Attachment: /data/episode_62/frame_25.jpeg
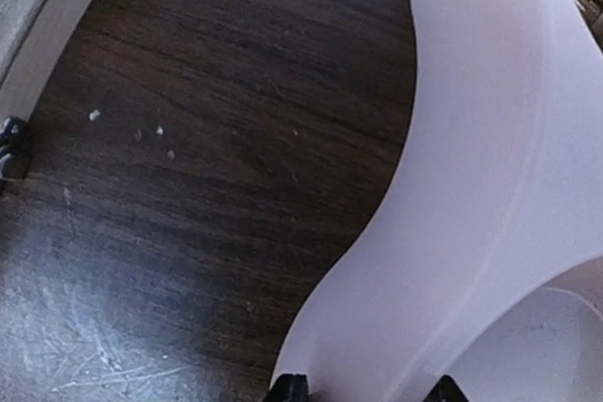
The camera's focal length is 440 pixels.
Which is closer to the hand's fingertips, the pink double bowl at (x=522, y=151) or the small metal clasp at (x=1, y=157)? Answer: The pink double bowl.
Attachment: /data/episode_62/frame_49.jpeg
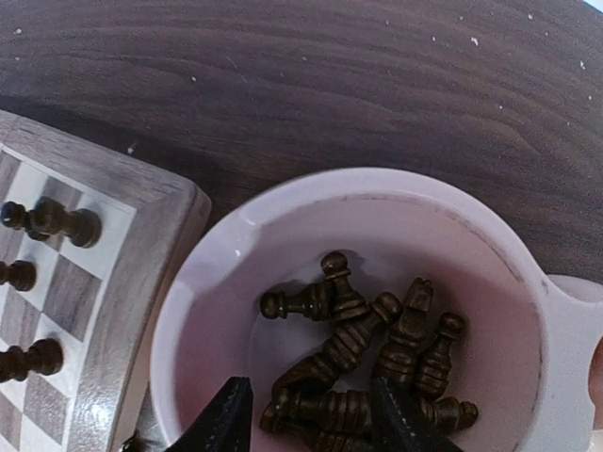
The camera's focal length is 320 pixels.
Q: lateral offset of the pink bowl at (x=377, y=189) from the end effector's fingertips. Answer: Right by 0.020 m.
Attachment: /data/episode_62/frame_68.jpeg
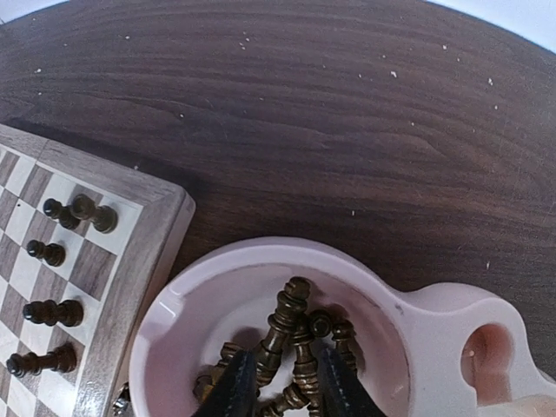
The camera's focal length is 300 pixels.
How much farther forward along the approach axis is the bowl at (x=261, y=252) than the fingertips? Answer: 0.047 m.
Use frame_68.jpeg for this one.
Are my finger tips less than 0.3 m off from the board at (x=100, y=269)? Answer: Yes.
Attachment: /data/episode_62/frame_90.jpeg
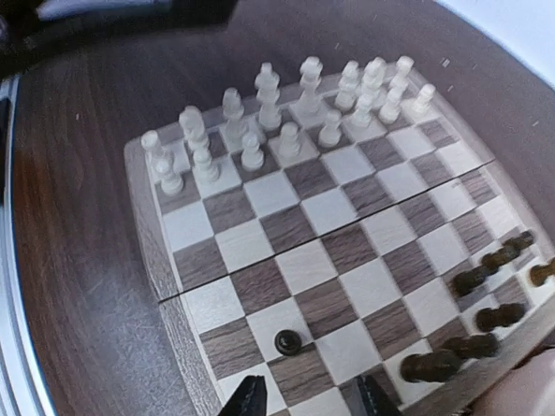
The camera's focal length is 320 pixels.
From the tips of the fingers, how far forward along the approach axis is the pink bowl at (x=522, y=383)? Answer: 0.038 m.
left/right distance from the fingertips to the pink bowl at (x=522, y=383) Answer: Right by 0.142 m.
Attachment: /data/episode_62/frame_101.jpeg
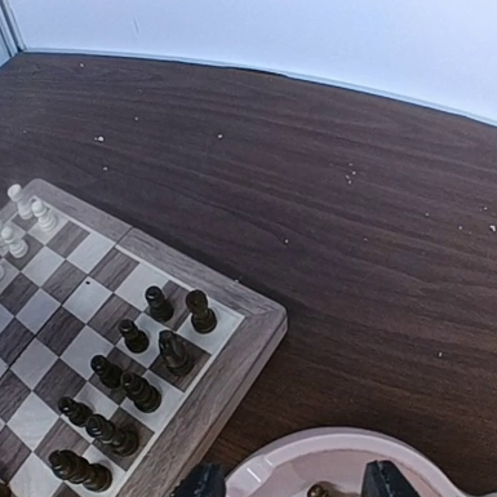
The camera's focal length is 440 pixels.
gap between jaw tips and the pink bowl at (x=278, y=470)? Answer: 0.129 m.
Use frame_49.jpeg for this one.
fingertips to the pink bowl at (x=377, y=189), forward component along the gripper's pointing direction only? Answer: 0.028 m.
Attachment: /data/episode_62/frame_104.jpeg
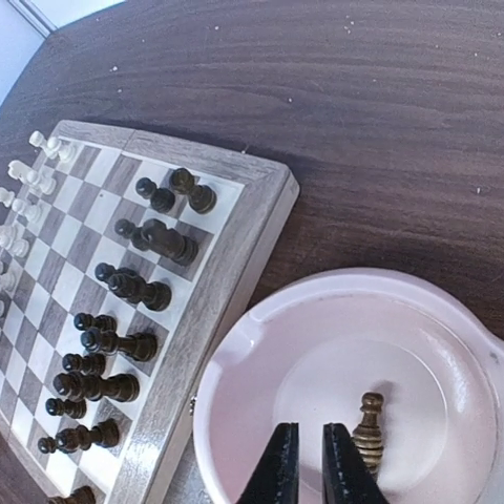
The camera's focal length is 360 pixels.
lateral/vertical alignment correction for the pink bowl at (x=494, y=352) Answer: Right by 0.071 m, up by 0.002 m.
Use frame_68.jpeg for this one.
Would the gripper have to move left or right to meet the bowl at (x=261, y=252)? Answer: Left.
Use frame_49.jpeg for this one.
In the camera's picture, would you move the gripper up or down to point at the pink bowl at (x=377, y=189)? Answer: Up.
